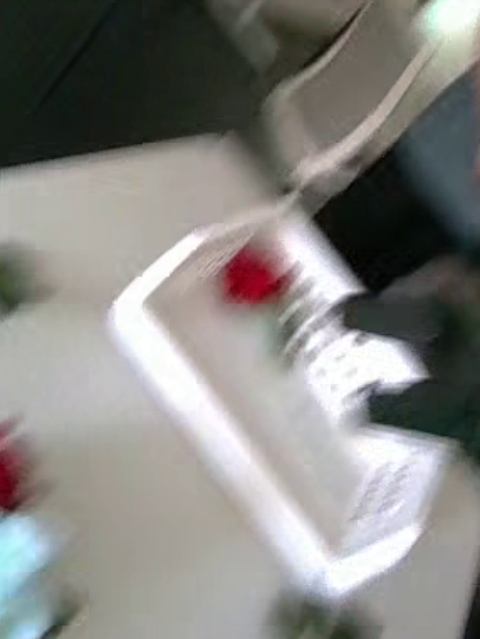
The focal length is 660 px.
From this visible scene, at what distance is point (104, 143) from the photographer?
2098 mm

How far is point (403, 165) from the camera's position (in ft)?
4.39

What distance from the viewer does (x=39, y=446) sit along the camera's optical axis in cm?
56.4

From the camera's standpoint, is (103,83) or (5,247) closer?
(5,247)

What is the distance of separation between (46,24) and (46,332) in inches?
76.95

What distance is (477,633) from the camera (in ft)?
6.99

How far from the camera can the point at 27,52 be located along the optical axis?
2.07m

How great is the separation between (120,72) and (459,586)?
2086mm

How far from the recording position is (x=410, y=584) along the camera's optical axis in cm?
79.1

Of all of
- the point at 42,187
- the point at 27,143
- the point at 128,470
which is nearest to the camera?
the point at 128,470

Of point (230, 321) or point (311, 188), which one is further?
point (311, 188)

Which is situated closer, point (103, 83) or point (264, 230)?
point (264, 230)

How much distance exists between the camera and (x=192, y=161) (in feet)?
3.17

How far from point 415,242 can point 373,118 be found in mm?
625

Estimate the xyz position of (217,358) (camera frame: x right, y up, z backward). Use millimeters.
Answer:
(-25, -42, -761)

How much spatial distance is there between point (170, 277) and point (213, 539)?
25.7cm

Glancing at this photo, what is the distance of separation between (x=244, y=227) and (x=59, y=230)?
202 millimetres

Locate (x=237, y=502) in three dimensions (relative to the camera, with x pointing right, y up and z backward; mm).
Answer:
(-2, -180, -678)

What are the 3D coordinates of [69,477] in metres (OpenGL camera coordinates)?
(-0.140, -0.129, -0.568)

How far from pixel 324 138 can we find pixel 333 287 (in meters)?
1.27

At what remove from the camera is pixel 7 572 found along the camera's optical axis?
0.38 metres

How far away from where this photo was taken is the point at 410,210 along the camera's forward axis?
1.34m

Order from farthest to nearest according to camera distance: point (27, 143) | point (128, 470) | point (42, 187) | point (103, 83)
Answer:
1. point (103, 83)
2. point (27, 143)
3. point (42, 187)
4. point (128, 470)
